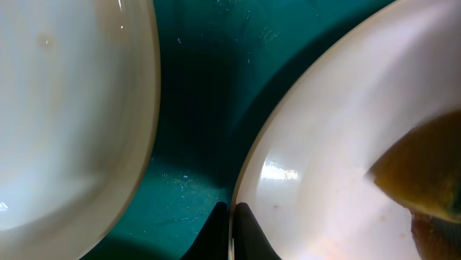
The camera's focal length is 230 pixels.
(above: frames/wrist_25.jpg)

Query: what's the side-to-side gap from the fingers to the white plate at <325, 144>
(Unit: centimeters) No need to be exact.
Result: right: 4
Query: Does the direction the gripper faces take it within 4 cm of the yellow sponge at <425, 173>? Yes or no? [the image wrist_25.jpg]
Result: No.
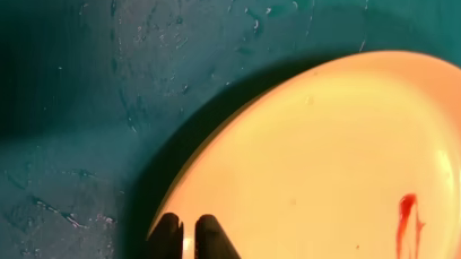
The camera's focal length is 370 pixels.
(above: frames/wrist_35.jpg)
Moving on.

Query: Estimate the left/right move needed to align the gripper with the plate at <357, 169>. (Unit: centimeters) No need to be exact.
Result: right: 7
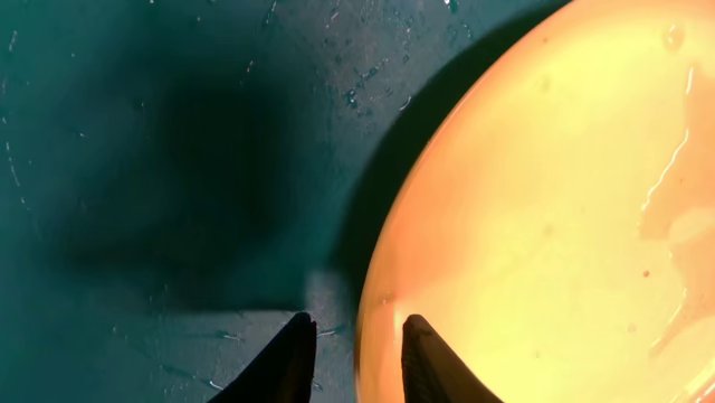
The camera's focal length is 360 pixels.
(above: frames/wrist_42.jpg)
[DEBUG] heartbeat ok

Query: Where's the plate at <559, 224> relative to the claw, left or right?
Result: right
